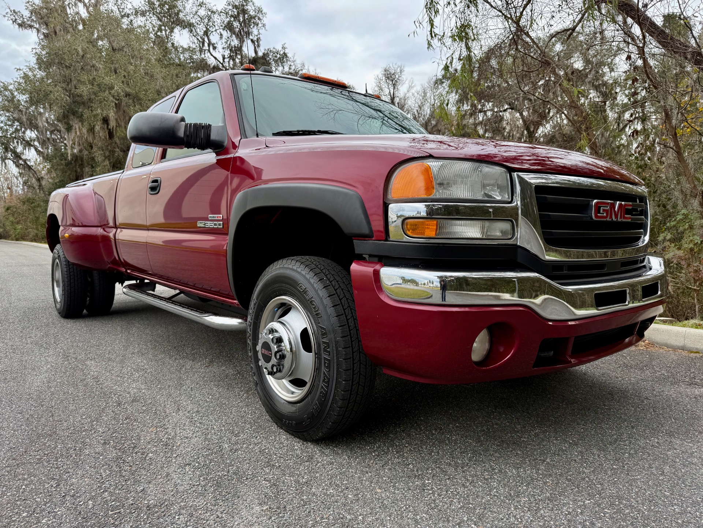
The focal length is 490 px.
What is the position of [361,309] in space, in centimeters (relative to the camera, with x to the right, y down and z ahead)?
(4, 18, 193)

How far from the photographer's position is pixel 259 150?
101 inches

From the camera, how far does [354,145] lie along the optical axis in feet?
6.95

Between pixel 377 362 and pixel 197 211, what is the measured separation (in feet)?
5.29

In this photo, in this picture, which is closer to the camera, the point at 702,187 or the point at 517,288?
the point at 517,288

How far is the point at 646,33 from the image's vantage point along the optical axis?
5.50 metres

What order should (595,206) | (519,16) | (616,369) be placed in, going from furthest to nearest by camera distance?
(519,16), (616,369), (595,206)

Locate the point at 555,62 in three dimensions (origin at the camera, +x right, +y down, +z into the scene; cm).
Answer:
(263, -260, 634)

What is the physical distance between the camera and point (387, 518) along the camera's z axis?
1.69 m

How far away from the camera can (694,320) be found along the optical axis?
4.39 m

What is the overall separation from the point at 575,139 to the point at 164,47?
2179 centimetres

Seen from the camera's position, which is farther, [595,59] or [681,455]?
[595,59]

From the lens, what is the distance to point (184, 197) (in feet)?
10.2

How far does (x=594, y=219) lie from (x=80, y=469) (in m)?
2.37

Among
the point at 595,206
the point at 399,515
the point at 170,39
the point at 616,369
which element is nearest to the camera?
the point at 399,515

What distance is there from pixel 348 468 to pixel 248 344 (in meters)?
0.82

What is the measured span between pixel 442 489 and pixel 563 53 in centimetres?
641

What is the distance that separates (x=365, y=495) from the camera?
6.00 feet

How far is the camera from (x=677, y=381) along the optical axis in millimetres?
3041

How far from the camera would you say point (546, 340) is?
197cm

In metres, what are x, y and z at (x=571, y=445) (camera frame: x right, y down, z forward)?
(0.98, 0.81, 2.19)

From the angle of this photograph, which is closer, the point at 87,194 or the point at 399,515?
the point at 399,515

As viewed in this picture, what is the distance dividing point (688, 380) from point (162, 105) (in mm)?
4355
